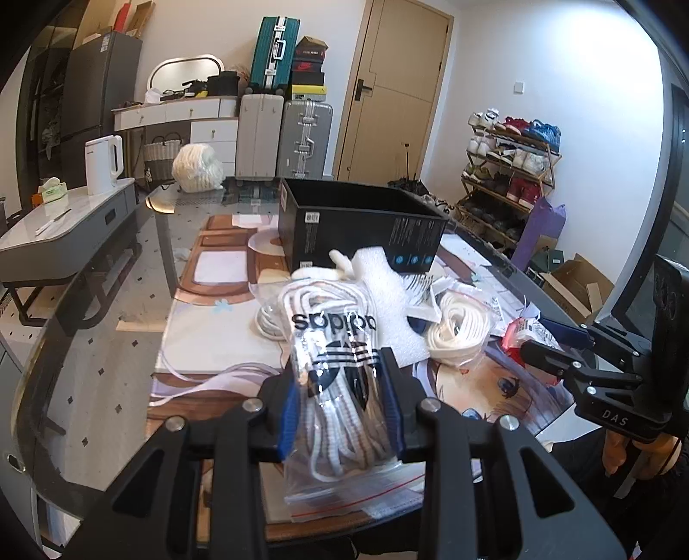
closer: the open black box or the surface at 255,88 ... The open black box.
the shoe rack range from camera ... 142.4 centimeters.
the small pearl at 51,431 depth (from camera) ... No small pearl in this image.
